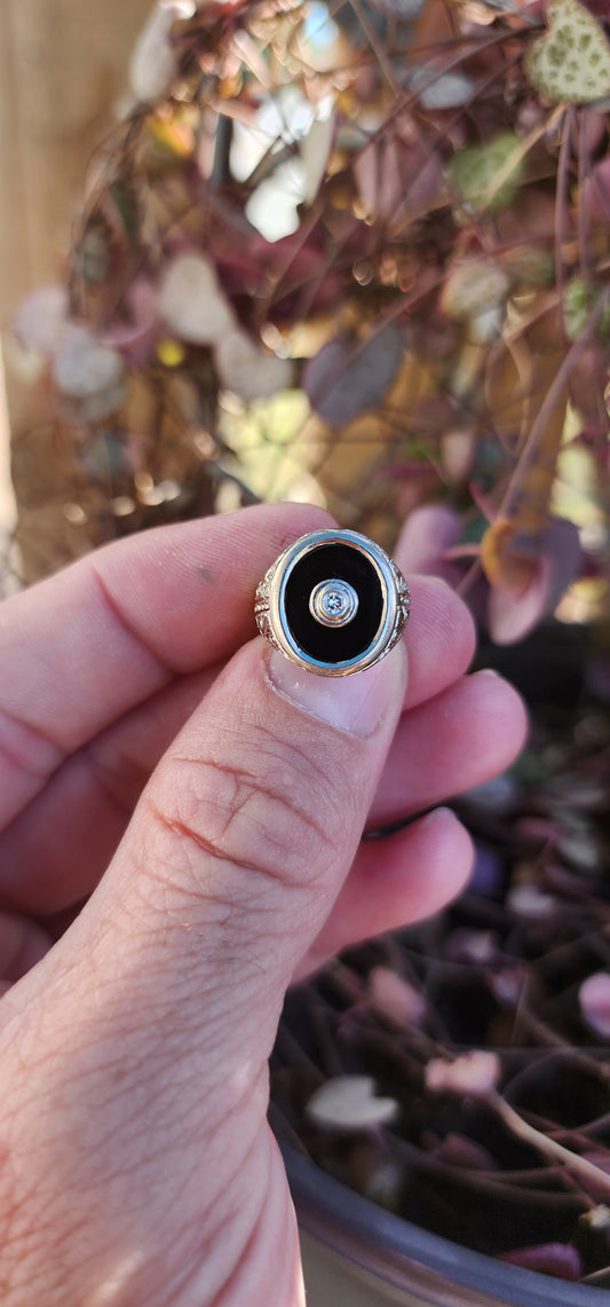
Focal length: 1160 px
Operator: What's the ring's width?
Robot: 2 centimeters
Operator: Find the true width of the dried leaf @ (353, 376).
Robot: 2 centimeters
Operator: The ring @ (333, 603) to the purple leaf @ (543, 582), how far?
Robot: 6 centimeters
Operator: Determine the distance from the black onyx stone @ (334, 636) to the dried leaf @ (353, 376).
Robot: 7 centimeters
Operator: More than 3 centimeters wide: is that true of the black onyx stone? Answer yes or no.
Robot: no
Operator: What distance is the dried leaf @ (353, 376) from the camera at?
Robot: 20 centimeters
